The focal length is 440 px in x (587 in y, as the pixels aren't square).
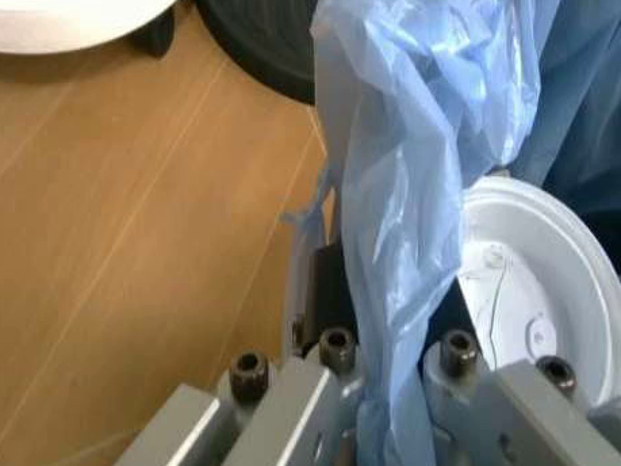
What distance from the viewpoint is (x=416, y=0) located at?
85 millimetres

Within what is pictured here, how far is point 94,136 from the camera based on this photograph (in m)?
0.530

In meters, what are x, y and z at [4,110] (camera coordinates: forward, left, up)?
(0.525, 0.353, 0.106)

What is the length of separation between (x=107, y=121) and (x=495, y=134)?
20.84 inches

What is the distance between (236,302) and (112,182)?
0.178 metres

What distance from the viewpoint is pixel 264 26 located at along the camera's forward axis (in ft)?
1.925

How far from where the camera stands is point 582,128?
0.625 ft

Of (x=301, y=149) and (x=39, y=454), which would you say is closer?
(x=39, y=454)

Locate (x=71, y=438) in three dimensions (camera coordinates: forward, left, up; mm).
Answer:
(405, 216, -139)

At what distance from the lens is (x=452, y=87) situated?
91 millimetres

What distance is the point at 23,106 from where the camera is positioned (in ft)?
1.742

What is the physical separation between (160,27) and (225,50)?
3.35 inches

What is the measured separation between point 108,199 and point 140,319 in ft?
0.382

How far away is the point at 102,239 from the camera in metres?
0.483

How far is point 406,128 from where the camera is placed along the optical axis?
3.09 inches

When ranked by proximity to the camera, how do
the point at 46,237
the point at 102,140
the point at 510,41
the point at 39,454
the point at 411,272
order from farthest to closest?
the point at 102,140, the point at 46,237, the point at 39,454, the point at 510,41, the point at 411,272

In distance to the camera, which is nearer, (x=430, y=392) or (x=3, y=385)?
(x=430, y=392)

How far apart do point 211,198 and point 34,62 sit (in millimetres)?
258

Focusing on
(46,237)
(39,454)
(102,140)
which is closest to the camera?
(39,454)

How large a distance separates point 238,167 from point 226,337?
16.5cm

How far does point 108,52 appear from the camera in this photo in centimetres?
57.9

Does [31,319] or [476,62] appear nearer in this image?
[476,62]

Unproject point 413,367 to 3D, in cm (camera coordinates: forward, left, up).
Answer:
(8.8, -2.1, -2.1)
